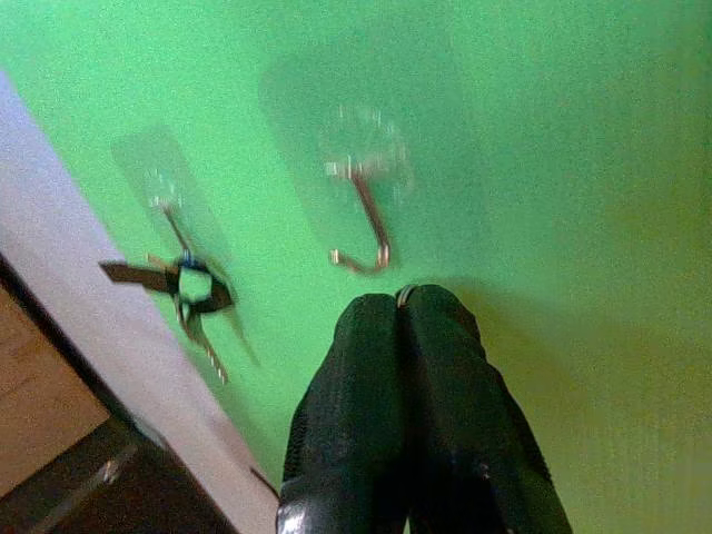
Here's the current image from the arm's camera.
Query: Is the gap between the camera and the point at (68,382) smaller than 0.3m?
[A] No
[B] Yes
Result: A
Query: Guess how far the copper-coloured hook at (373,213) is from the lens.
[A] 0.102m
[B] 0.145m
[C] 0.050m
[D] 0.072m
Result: A
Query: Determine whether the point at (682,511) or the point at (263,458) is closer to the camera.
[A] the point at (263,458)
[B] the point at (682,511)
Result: B
